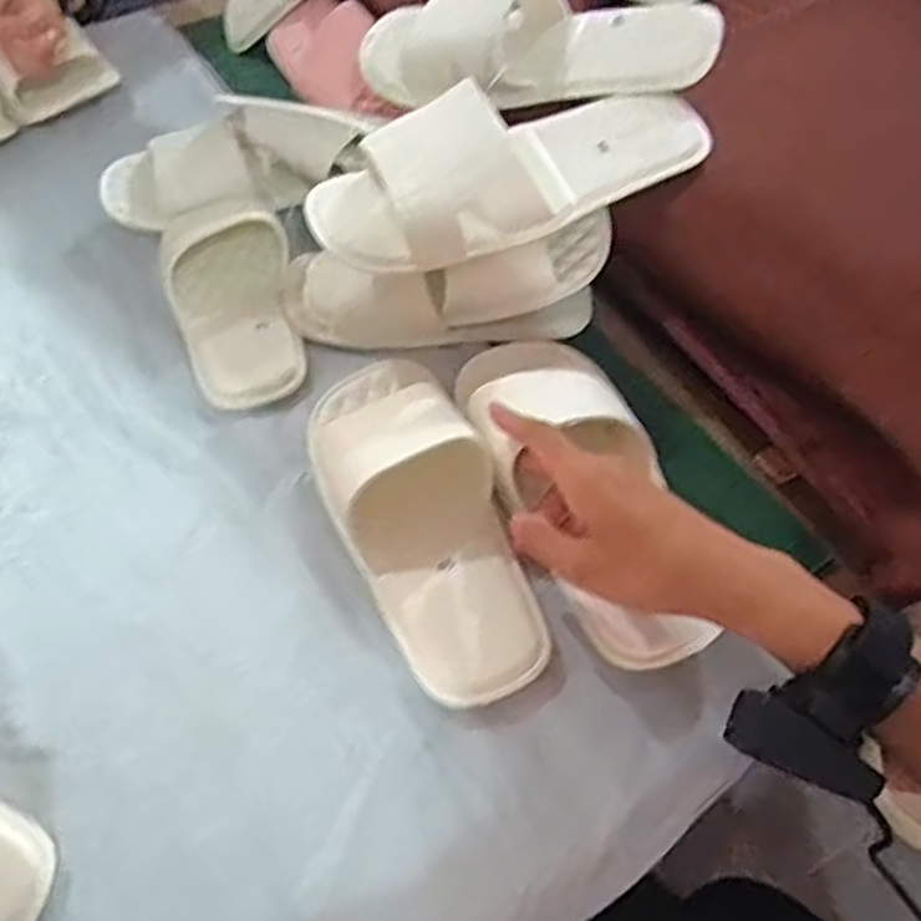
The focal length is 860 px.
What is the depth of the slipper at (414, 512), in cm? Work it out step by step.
Edges: (352, 373), (512, 693)
Actual span across the view ≈ 22.5 cm
Span in the image = √((512 - 352)² + (693 - 373)²) = 358 px
Distance from the camera = focal length × actual span / span in the image = 860 × 22.5 / 358 = 54.1 cm
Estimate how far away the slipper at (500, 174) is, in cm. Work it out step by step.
Edges: (329, 251), (675, 95)
Actual span across the view ≈ 26.0 cm
Span in the image = √((675 - 329)² + (251 - 95)²) = 380 px
Distance from the camera = focal length × actual span / span in the image = 860 × 26.0 / 380 = 58.8 cm
